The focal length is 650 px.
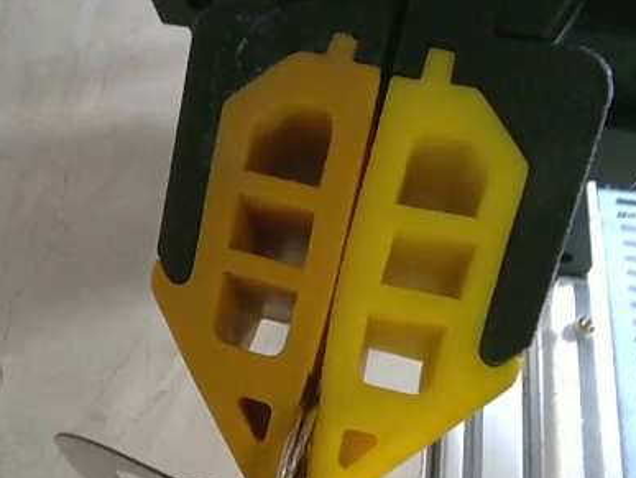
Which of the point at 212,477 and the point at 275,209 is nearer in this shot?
the point at 275,209

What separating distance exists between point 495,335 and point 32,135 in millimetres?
430

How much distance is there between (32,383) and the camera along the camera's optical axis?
34.0 cm

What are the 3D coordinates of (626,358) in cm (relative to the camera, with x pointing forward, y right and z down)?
(36.4, 16.9, 6.7)

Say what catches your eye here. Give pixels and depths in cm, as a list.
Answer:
- keys (122, 472): 31.5 cm

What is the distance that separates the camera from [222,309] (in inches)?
3.51

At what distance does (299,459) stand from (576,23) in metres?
0.077

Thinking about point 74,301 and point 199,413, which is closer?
point 199,413

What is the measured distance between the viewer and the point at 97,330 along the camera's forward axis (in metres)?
0.359

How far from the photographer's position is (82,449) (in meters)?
0.321

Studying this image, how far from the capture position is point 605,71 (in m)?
0.080

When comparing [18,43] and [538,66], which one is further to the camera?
[18,43]

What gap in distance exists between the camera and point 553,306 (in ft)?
1.246

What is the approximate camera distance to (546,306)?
1.245 feet

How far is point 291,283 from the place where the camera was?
3.36 inches

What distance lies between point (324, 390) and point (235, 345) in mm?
14

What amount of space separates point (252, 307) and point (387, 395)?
2.4cm

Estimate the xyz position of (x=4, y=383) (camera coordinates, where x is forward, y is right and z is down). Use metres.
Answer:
(0.339, -0.174, 0.080)
